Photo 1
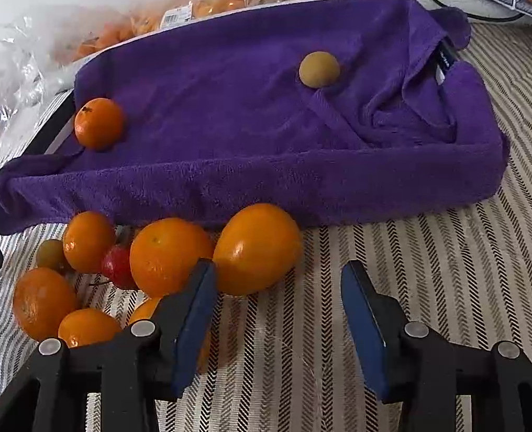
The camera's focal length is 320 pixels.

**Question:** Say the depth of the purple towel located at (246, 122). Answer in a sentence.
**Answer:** The camera sees the purple towel located at (246, 122) at a depth of 203 millimeters.

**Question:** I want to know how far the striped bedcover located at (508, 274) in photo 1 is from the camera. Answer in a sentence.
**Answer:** Along the camera's viewing axis, the striped bedcover located at (508, 274) in photo 1 is 111 millimeters out.

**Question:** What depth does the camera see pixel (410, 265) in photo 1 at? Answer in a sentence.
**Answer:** Seen from the camera, pixel (410, 265) in photo 1 lies at a depth of 129 millimeters.

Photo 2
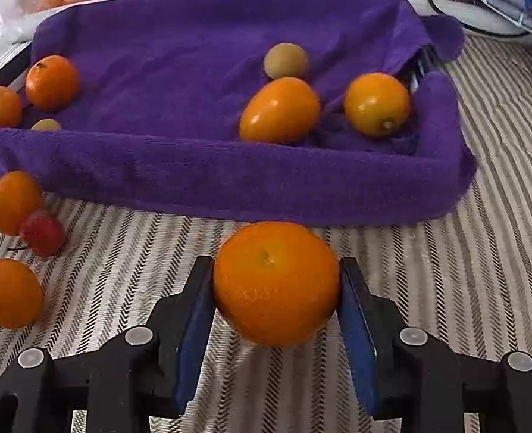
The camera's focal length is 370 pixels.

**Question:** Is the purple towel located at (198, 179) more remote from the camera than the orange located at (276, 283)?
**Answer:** yes

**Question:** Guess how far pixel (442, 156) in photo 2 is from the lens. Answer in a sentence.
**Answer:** Seen from the camera, pixel (442, 156) in photo 2 lies at a depth of 139 millimeters.

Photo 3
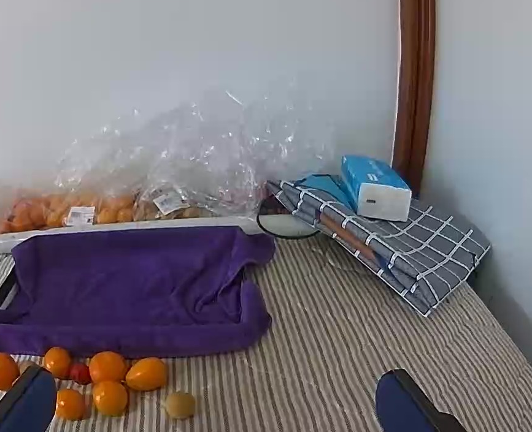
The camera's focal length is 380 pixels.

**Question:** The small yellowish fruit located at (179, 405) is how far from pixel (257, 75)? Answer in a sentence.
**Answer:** From pixel (257, 75) to the small yellowish fruit located at (179, 405) it is 565 millimeters.

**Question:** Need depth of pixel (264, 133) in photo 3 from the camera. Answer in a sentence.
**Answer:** The range from the camera to pixel (264, 133) in photo 3 is 522 millimeters.

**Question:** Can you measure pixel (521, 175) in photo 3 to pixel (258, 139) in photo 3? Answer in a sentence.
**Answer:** The distance of pixel (521, 175) in photo 3 from pixel (258, 139) in photo 3 is about 409 millimeters.

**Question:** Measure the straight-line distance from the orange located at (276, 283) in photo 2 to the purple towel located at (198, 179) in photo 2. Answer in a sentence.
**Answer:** The Euclidean distance from the orange located at (276, 283) in photo 2 to the purple towel located at (198, 179) in photo 2 measures 69 millimeters.

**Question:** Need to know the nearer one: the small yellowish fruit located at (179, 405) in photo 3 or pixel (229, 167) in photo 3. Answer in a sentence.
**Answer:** Of the small yellowish fruit located at (179, 405) in photo 3 and pixel (229, 167) in photo 3, nearest the camera position is the small yellowish fruit located at (179, 405) in photo 3.

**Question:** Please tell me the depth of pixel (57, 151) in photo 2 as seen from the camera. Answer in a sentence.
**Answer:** The camera's distance to pixel (57, 151) in photo 2 comes out to 163 millimeters.

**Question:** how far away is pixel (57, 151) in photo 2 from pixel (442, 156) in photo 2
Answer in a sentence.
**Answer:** The straight-line distance between pixel (442, 156) in photo 2 and pixel (57, 151) in photo 2 is 181 millimeters.

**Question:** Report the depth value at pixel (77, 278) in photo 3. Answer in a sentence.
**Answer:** From the lens, pixel (77, 278) in photo 3 is about 476 millimeters away.

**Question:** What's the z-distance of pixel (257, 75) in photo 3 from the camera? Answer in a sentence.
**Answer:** The camera sees pixel (257, 75) in photo 3 at a depth of 665 millimeters.

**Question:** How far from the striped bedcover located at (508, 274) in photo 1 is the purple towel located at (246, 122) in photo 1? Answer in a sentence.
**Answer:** The distance separating the purple towel located at (246, 122) in photo 1 and the striped bedcover located at (508, 274) in photo 1 is roughly 174 millimeters.

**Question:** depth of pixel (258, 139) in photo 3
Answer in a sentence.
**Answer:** The z-distance from the camera to pixel (258, 139) in photo 3 is 530 millimeters.

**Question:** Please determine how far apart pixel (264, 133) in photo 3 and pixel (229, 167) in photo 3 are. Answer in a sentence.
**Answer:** distance from pixel (264, 133) in photo 3 to pixel (229, 167) in photo 3 is roughly 100 millimeters

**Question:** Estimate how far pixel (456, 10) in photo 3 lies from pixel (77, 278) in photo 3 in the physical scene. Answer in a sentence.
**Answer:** Measured point to point, pixel (77, 278) in photo 3 and pixel (456, 10) in photo 3 are 781 millimeters apart.

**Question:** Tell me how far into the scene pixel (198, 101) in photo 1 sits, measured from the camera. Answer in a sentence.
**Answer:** The camera is separated from pixel (198, 101) in photo 1 by 233 millimeters.

